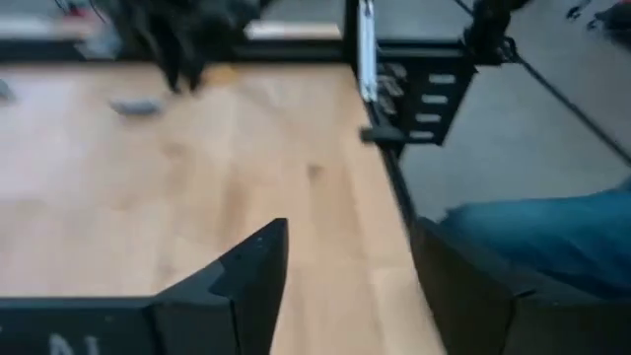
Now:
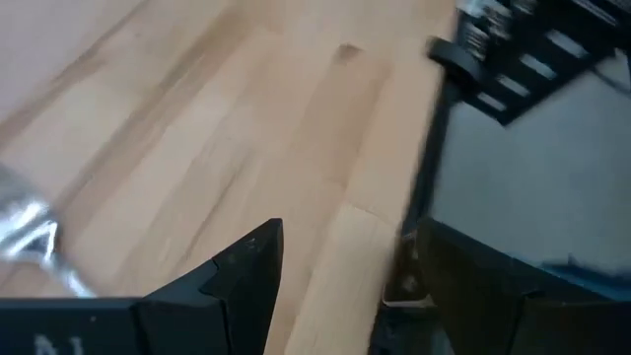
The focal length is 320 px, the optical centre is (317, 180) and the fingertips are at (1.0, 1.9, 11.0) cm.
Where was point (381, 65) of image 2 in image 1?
[340, 169]
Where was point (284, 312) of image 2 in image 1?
out of view
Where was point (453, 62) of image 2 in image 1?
[381, 137]
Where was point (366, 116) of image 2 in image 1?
[350, 204]
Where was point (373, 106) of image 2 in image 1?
[351, 195]
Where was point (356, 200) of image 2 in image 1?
[377, 263]
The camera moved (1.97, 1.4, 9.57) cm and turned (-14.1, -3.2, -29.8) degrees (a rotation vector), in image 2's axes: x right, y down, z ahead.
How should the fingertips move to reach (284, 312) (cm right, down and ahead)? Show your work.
Match in image 1: out of view, so can't triangulate
Depth by eye ≈ 17.6 cm
Right of the camera = (x - centre x) × depth / focal length = (284 - 317) × 17.6 / 320 = -1.8 cm
Down from the camera = (y - centre y) × depth / focal length = (312 - 180) × 17.6 / 320 = 7.3 cm
Offset = (right, down, depth) - fingertips = (-1.8, 7.3, 17.6) - (1.0, 1.9, 11.0) = (-2.8, 5.4, 6.6) cm
Between the fingers? no
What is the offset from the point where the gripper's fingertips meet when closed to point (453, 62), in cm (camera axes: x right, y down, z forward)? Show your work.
Match in image 1: (381, 137)
Lens distortion: small
Without the rotation = (381, 137) rotated by (14.1, 3.2, 29.8) degrees = (438, 101)
Disparity in y = 101 - 62 = 39 px
Pixels from centre = 101 - 180 = -79 px
Depth = (focal length × move down - pixels from centre × move ahead) / disparity = (320 × 1.4 - (-79) × 9.57) / 39 = (448 - (-756.03)) / 39 = 1204.03 / 39 = 30.9 cm
Right of the camera = (x - centre x) × depth / focal length = (453 - 317) × 30.9 / 320 = 13.1 cm
Down from the camera = (y - centre y) × depth / focal length = (62 - 180) × 30.9 / 320 = -11.4 cm
Offset = (right, down, depth) - fingertips = (13.1, -11.4, 30.9) - (1.0, 1.9, 11.0) = (12.1, -13.3, 19.9) cm
Between the fingers? no
